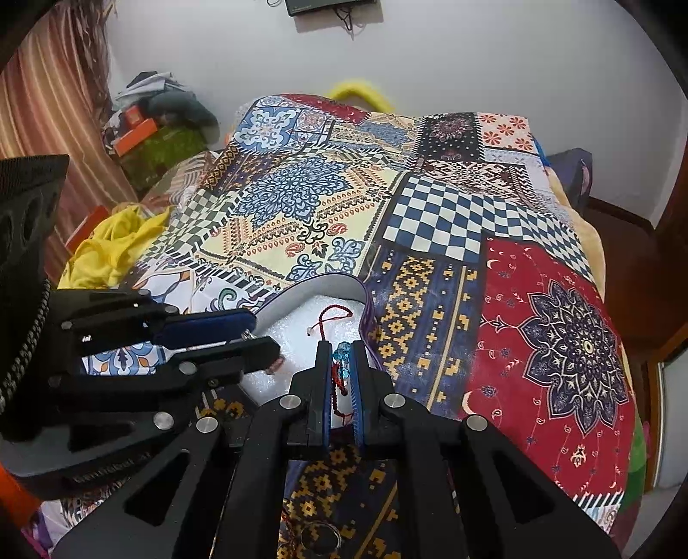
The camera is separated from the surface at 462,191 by 25 centimeters.
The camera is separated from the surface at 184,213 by 42 centimeters.
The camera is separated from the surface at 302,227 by 24 centimeters.
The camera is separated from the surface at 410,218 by 22 centimeters.
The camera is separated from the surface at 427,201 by 23 centimeters.
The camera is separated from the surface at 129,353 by 17 centimeters.
